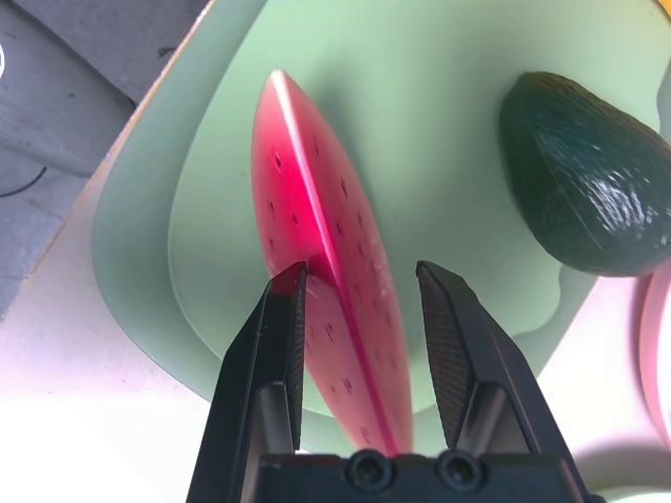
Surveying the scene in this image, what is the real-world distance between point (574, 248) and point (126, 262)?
187 millimetres

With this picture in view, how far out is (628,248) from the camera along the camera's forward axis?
0.152 m

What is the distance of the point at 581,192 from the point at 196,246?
158 mm

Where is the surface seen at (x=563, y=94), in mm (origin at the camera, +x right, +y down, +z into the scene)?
(97, -65, 170)

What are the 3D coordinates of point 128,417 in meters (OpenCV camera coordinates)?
(-0.090, 0.075, 0.184)

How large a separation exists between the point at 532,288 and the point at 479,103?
0.094 meters

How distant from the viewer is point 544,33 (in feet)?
0.647

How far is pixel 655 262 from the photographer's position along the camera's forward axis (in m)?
0.155

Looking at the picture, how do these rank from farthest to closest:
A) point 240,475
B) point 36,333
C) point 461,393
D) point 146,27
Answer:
point 146,27 > point 36,333 > point 461,393 > point 240,475

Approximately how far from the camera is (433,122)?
7.58 inches

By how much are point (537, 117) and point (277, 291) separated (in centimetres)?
13.4

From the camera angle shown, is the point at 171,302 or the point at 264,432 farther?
the point at 171,302

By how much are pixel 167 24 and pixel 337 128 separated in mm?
729

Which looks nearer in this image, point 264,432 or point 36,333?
point 264,432

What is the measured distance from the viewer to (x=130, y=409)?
0.602 feet

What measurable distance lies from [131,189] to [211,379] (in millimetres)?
92

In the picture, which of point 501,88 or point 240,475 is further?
point 501,88

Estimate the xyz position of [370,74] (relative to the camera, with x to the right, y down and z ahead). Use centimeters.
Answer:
(1.9, -8.1, 18.8)

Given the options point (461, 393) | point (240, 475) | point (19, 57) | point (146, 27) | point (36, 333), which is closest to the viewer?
point (240, 475)

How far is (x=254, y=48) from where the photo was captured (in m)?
0.181

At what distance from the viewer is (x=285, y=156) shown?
0.120m

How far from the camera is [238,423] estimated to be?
0.234 feet

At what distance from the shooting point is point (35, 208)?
770 millimetres
